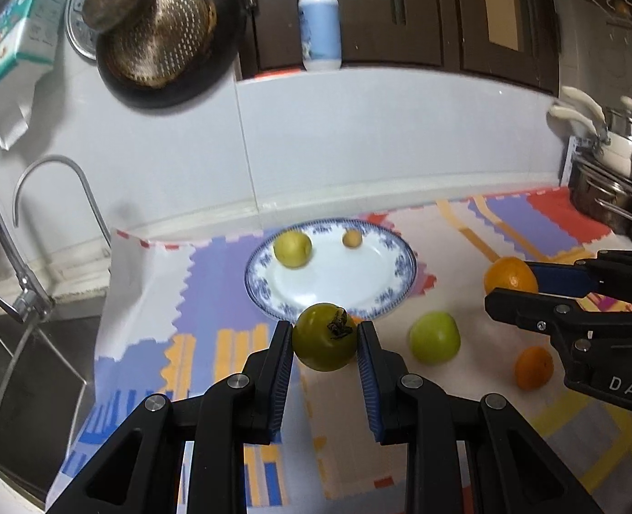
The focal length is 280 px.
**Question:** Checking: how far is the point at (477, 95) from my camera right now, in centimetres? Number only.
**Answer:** 37.3

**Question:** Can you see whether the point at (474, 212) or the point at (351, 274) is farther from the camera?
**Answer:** point at (474, 212)

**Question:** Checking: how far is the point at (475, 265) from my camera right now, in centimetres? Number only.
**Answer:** 33.8

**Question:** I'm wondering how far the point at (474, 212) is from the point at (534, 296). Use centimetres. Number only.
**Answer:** 40.8

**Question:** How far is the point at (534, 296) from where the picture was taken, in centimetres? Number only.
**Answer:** 10.4

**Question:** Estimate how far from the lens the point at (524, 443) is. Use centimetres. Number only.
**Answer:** 4.3

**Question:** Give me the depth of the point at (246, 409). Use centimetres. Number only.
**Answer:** 6.8

